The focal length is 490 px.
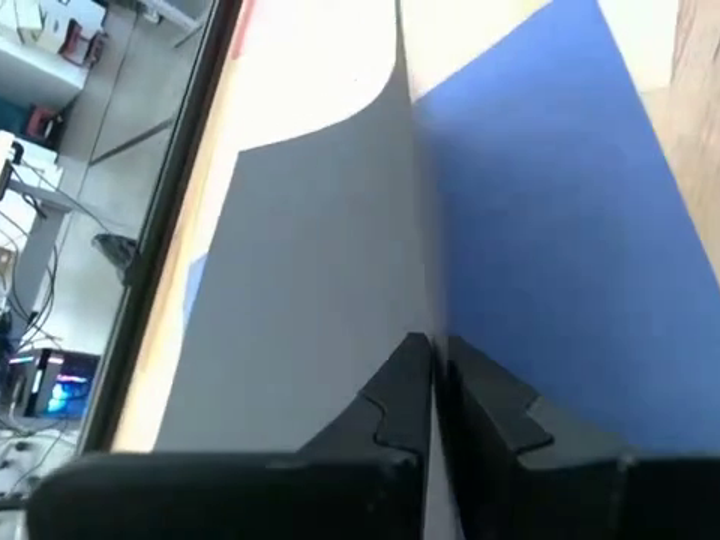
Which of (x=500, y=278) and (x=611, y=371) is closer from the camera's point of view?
(x=611, y=371)

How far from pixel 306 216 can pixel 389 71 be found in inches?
3.50

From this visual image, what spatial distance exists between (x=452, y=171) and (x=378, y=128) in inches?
2.41

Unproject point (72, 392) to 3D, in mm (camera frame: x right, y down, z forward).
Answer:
(-1021, 437, 1787)

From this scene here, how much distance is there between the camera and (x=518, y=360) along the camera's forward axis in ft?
0.516

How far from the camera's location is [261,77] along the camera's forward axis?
1.233 feet

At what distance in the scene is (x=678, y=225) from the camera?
0.438ft

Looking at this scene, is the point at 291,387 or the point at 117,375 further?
the point at 117,375

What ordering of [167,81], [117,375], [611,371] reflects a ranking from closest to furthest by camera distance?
[611,371]
[117,375]
[167,81]

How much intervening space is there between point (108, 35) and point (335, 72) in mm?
6061

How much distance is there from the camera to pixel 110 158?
13.181 feet

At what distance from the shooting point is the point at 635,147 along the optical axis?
0.490 ft

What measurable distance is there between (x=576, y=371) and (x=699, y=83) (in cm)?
9.5

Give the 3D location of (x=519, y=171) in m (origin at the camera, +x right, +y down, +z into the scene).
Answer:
(0.060, -0.037, 0.179)

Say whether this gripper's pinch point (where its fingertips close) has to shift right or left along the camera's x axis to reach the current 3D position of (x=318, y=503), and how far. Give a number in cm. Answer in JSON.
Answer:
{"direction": "left", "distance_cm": 2.0}

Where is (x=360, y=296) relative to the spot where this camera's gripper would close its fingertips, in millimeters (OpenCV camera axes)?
(-17, -9, 105)

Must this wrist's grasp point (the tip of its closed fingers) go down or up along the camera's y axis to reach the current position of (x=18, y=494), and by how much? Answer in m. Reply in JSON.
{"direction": "down", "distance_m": 1.235}

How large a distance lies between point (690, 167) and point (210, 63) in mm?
412

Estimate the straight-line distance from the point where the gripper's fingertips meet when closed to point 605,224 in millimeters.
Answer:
81

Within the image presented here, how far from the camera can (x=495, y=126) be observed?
194 millimetres

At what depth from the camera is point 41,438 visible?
9.584 feet

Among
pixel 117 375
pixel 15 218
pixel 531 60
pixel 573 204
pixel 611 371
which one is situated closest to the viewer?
pixel 611 371

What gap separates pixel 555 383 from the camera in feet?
0.480

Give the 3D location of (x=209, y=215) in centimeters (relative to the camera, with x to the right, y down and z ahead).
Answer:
(-11.2, -4.1, 37.1)

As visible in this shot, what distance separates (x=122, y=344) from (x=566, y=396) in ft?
1.136

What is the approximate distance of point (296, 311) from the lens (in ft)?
0.792

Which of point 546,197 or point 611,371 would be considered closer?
point 611,371
